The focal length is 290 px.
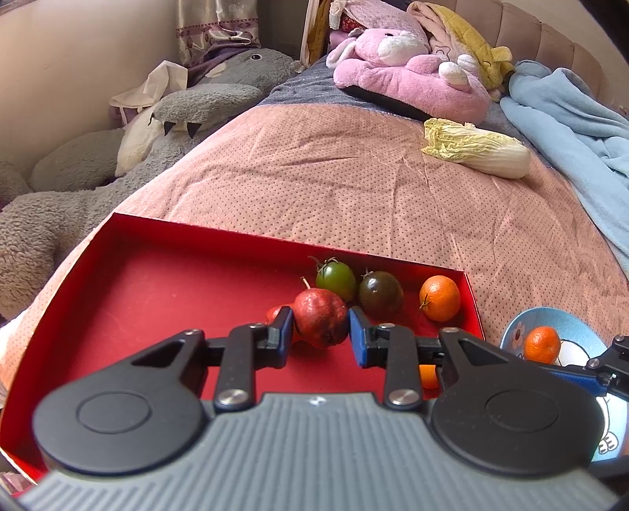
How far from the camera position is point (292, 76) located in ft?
3.592

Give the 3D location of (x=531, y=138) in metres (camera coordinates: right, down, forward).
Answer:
(0.612, -0.300, 0.638)

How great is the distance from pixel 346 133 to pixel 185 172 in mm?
260

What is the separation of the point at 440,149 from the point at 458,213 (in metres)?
0.161

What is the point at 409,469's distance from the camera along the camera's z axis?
3.8 cm

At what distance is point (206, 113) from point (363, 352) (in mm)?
779

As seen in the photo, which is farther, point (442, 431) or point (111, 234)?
point (111, 234)

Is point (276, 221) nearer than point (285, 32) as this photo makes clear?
Yes

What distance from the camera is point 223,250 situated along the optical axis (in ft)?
0.797

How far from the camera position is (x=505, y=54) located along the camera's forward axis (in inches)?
31.64

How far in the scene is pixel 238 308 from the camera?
0.216 meters

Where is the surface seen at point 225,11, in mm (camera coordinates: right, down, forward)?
(-442, -1089, 1003)

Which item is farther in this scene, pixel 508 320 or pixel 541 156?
pixel 541 156

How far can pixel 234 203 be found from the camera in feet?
0.994

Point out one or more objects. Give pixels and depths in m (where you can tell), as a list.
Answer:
- dark tomato (380, 297): 0.210 m
- blue blanket (569, 129)
- red tray (157, 282): 0.217 m
- pink quilt (333, 176): 0.367 m
- green tomato (335, 279): 0.221 m
- orange (440, 297): 0.214 m

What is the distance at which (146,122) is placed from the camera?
715 millimetres

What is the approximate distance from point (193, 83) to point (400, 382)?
135.2cm

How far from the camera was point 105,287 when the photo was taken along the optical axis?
0.201 m
